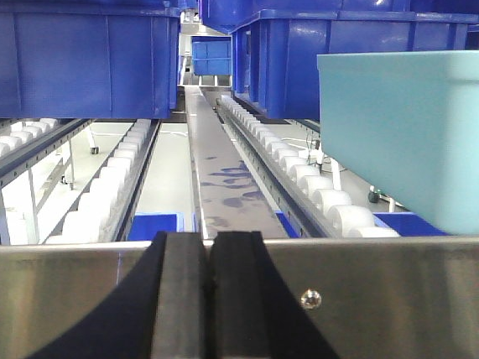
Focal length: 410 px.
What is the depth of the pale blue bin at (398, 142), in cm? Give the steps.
Actual size: about 10.7 cm
Edge pixels: (398, 52), (398, 201)
Size in the image = 201 - 52 = 149 px
Distance = focal length * actual size / size in the image = 410 * 10.7 / 149 = 29.4 cm
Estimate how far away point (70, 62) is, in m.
0.624
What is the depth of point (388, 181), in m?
0.319
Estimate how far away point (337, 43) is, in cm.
64.4
